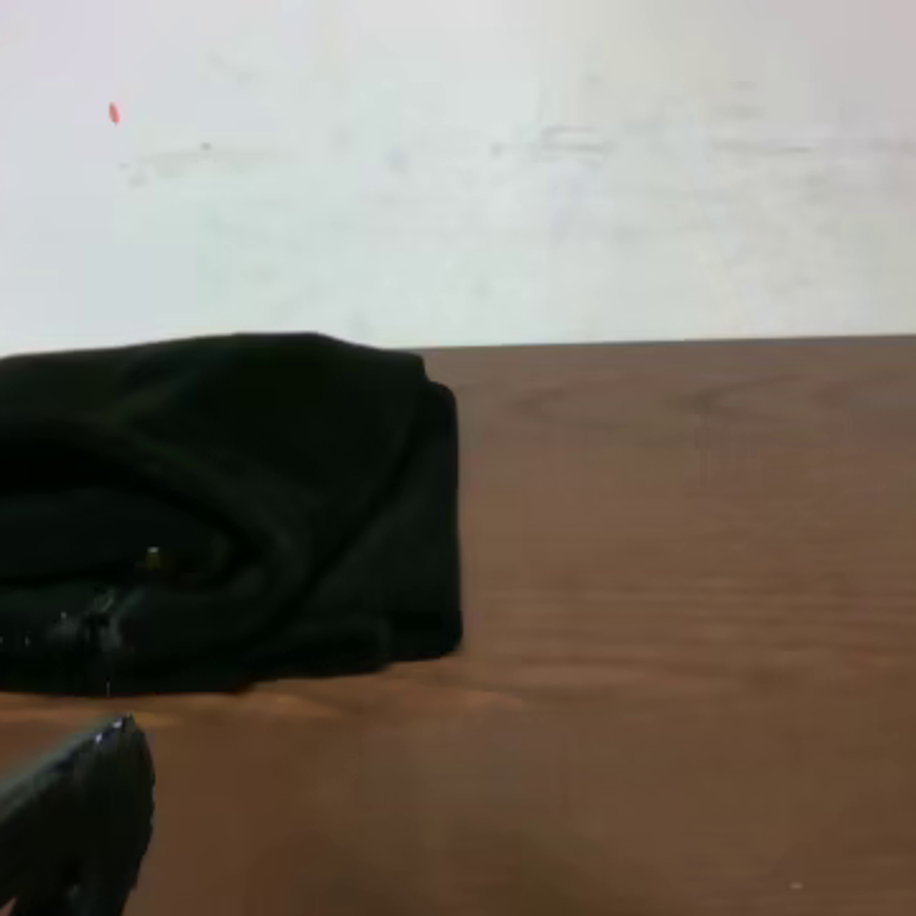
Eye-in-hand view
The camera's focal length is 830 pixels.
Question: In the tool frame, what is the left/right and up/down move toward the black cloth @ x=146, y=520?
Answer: Move 15.5 cm left and 9.7 cm down.

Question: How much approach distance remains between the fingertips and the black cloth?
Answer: Approx. 21.7 cm.

